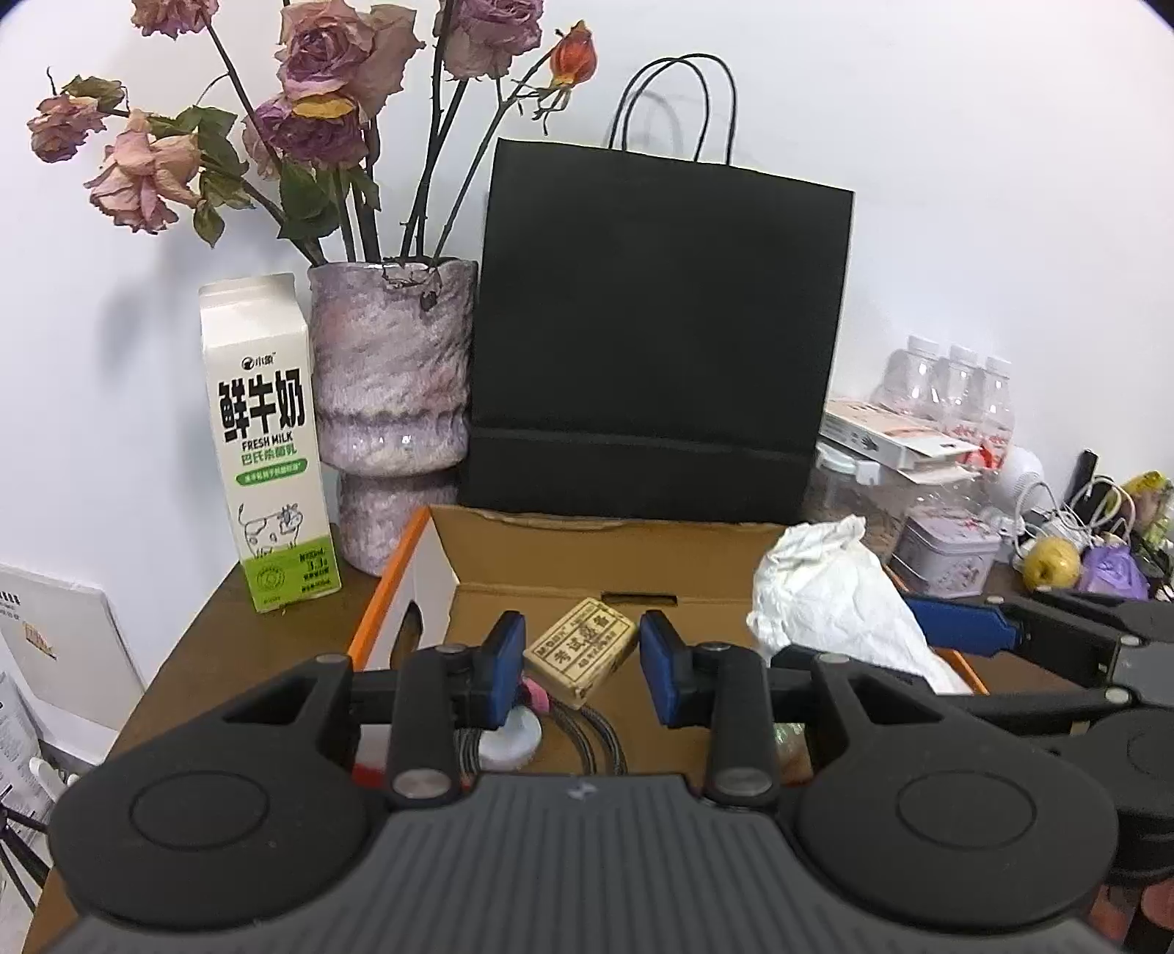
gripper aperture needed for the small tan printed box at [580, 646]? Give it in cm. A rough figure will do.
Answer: 2
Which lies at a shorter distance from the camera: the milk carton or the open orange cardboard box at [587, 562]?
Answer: milk carton
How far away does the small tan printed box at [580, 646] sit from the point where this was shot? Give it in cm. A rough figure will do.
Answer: 15
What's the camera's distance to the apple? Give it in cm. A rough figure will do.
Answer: 41
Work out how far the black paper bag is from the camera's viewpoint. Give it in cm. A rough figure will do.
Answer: 36
